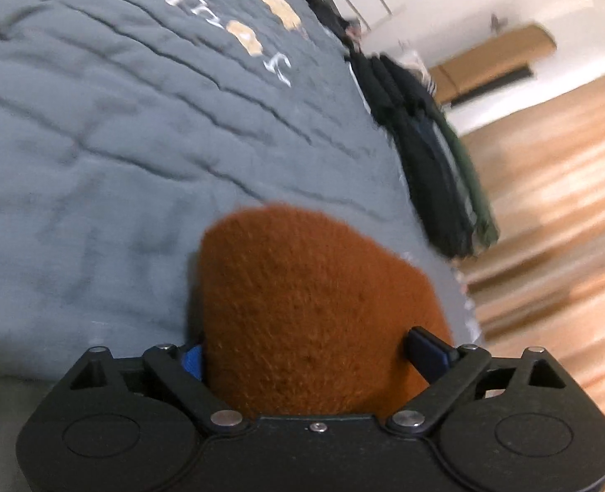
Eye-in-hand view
distance from the wide grey quilted bed cover @ (103, 166) to the wood floor @ (559, 229): 64.5in
shallower of the spot at pixel (196, 22) and the wide grey quilted bed cover @ (103, 166): The wide grey quilted bed cover @ (103, 166)
camera-to-spot at pixel (105, 106) distance: 5.1in
closer to viewer the wood floor @ (559, 229) vs the spot at pixel (233, 462): The spot at pixel (233, 462)
the spot at pixel (117, 266) depth estimate: 4.4in
the spot at pixel (278, 420) depth from viewpoint: 2.4in
the spot at pixel (524, 364) camera range: 2.8in
